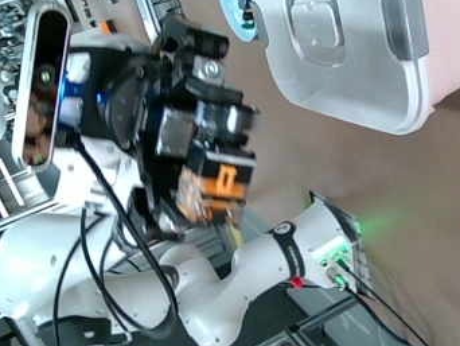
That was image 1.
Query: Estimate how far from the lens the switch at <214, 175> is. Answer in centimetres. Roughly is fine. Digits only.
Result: 33
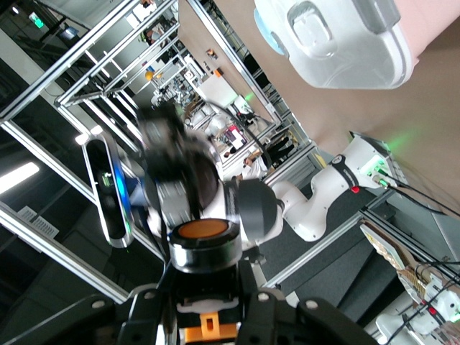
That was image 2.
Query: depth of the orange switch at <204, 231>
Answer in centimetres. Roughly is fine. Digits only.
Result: 14
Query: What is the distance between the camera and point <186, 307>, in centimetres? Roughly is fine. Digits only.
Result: 12
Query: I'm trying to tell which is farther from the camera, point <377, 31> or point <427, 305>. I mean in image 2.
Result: point <427, 305>
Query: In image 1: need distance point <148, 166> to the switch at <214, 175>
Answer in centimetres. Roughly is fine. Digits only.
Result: 6
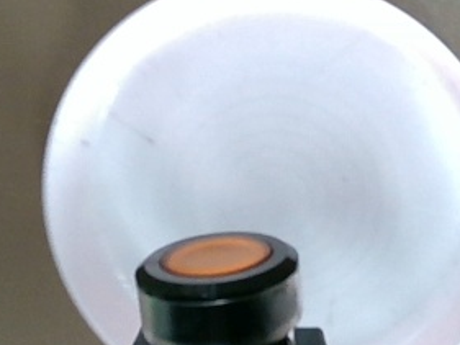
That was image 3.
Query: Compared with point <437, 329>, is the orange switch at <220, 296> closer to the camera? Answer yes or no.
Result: yes
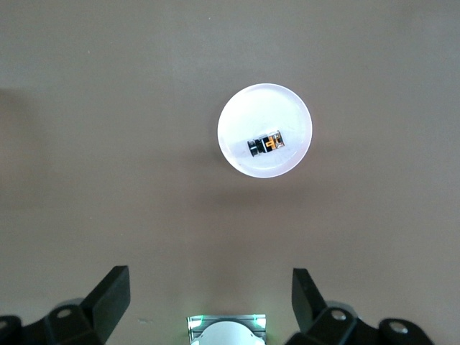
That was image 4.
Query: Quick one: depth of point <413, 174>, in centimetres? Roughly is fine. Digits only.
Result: 58
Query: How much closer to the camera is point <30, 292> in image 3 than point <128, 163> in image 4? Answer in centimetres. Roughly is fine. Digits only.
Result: 29
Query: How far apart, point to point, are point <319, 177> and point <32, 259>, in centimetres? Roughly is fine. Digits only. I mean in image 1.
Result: 67
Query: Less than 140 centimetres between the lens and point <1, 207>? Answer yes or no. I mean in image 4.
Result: yes
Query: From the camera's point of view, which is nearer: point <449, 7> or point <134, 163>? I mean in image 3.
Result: point <449, 7>
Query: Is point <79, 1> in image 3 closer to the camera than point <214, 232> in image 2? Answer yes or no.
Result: no
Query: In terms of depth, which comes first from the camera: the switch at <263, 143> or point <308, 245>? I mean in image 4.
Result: switch at <263, 143>
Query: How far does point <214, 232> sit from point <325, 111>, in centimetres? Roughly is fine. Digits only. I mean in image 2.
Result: 107
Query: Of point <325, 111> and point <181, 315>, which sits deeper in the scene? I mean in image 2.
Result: point <325, 111>
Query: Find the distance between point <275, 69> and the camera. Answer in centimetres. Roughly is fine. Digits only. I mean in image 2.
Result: 127
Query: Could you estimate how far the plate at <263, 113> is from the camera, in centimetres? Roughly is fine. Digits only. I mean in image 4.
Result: 55
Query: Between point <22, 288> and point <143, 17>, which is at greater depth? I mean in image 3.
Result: point <22, 288>
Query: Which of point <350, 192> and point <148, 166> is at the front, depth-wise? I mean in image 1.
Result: point <148, 166>
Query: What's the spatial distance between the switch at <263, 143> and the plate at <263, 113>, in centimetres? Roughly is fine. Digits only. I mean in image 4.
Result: 6
